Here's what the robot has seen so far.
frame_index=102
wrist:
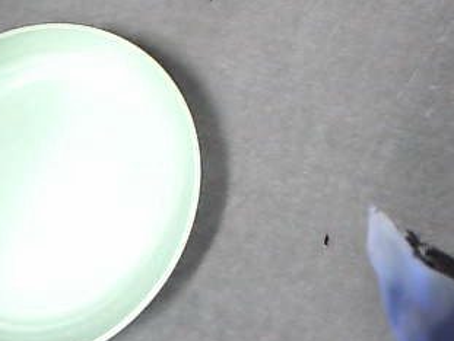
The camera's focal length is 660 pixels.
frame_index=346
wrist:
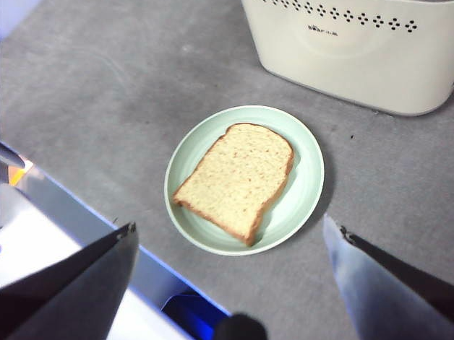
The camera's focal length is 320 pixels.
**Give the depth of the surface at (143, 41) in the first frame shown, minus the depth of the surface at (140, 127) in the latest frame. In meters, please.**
-0.106 m.

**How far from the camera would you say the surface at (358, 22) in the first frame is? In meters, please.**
About 0.386 m.

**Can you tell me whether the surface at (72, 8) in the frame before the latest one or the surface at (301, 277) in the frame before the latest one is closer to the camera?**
The surface at (301, 277) in the frame before the latest one.

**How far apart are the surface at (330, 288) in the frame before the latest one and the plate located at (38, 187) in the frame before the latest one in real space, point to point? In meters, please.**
About 0.172 m.

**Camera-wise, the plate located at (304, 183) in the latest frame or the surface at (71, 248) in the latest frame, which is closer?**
The plate located at (304, 183) in the latest frame.

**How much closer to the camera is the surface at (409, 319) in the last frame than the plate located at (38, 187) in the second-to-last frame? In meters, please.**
0.299 m.

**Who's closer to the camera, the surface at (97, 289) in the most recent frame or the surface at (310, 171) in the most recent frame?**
The surface at (97, 289) in the most recent frame.

